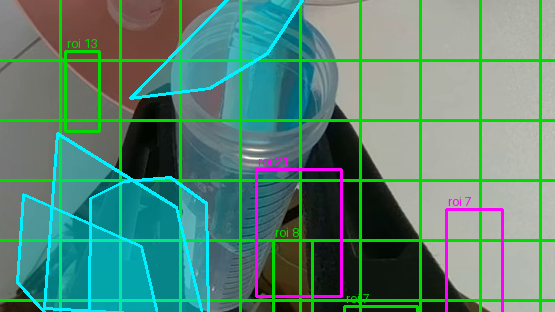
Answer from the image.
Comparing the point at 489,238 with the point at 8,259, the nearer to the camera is the point at 489,238.
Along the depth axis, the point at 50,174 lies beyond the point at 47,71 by 13.7cm.
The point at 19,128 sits 46.6cm from the camera.
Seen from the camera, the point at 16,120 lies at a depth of 45.3cm.
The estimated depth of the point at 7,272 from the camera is 63.6cm.
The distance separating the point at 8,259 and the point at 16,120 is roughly 25.5cm.
